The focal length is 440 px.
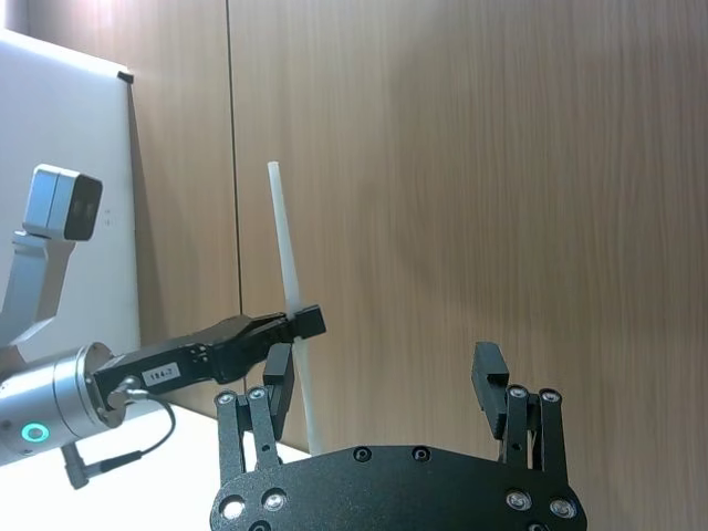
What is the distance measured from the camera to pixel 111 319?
865 mm

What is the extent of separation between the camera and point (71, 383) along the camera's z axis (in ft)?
0.868

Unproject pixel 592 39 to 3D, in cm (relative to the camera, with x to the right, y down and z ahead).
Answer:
(19.4, -18.6, 35.3)

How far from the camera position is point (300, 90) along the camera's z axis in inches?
22.52

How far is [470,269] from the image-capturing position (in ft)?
1.440

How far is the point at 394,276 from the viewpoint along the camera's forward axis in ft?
1.639

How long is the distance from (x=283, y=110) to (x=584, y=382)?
48.7cm

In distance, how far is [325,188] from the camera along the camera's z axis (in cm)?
55.7

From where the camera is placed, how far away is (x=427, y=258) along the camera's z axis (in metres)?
0.470

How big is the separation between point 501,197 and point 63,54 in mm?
830

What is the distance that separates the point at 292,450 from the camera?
0.618m

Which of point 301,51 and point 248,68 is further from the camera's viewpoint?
point 248,68

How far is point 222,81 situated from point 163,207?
0.284m

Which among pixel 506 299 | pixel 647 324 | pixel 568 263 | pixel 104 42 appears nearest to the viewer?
pixel 647 324

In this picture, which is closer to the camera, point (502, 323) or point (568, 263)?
point (568, 263)

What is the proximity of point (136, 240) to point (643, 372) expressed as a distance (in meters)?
0.904

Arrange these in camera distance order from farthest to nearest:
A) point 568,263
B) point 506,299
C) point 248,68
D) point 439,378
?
point 248,68 > point 439,378 > point 506,299 > point 568,263

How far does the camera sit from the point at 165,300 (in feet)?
2.803

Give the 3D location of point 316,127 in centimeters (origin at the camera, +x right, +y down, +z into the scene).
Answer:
(-5.0, -17.7, 55.8)

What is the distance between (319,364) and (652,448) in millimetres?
376

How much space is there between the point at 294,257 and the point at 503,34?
0.363m

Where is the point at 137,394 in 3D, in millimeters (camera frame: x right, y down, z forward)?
(-138, 82, 273)

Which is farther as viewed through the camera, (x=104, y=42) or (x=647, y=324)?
(x=104, y=42)
